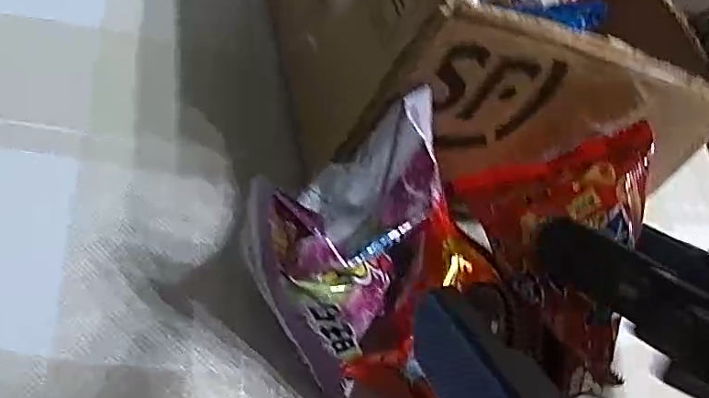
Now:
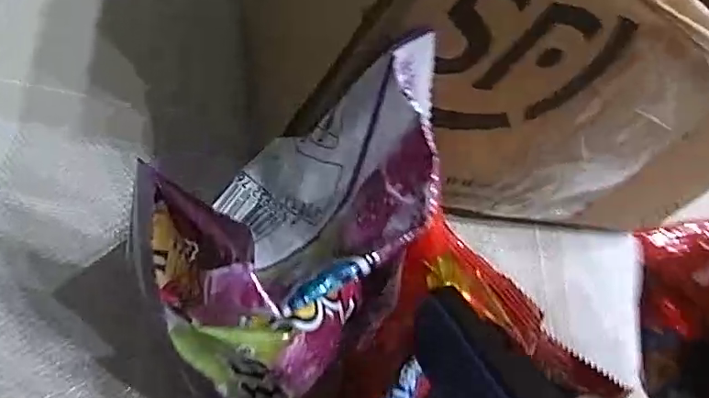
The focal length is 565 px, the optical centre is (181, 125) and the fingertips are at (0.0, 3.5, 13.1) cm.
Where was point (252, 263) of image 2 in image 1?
[326, 236]
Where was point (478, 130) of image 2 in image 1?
[464, 147]
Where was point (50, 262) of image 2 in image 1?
[170, 264]
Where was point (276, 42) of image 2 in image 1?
[318, 98]
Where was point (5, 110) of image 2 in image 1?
[120, 160]
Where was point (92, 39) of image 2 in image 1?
[176, 104]
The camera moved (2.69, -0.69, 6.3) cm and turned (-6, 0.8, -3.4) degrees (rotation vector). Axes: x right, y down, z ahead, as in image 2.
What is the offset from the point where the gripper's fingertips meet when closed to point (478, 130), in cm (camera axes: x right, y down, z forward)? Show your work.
In image 1: (464, 147)
Lens distortion: too large to triangulate
Estimated depth ≈ 13.9 cm
Right of the camera ≈ 8.1 cm
Down from the camera ≈ 0.1 cm
Offset = (right, down, depth) − fingertips = (8.1, 0.1, 13.9) − (0.0, 3.5, 13.1) = (8.1, -3.4, 0.8) cm
If I closed now, would that point be between the fingertips? no
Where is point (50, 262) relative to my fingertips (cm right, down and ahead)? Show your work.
In image 1: (170, 264)
Lens distortion: small
With the camera's turn undone = (170, 264) rotated by (6, -0.8, 3.4) degrees = (156, 202)
Disparity in x = 156 − 50 = 106 px
Pixels from centre = 156 − 181 = -25 px
Depth = (focal length × move right − pixels from centre × move ahead) ÷ disparity = (565 × 2.69 − (-25) × 6.3) ÷ 106 = (1519.85 − (-157.5)) ÷ 106 = 1677.35 ÷ 106 = 15.8 cm
Right of the camera ≈ -3.8 cm
Down from the camera ≈ 4.0 cm
Offset = (right, down, depth) − fingertips = (-3.8, 4.0, 15.8) − (0.0, 3.5, 13.1) = (-3.8, 0.5, 2.7) cm
If I closed now, would that point be between the fingertips? no
